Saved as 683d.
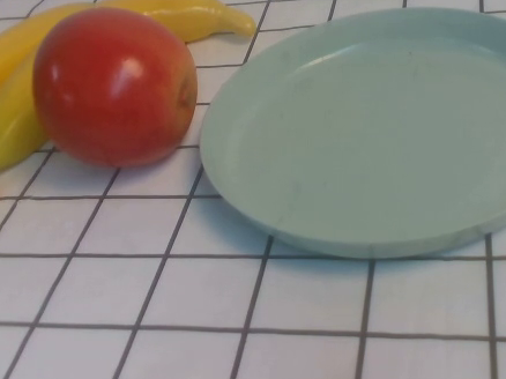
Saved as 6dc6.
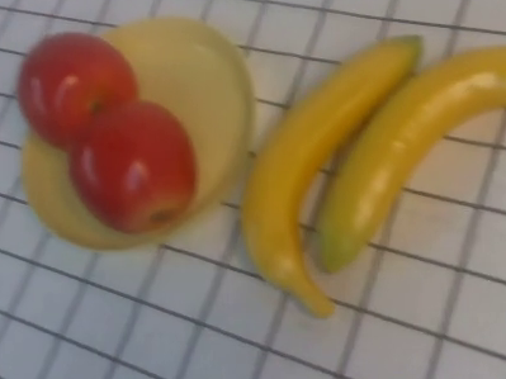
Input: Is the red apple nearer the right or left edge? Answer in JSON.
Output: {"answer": "left"}
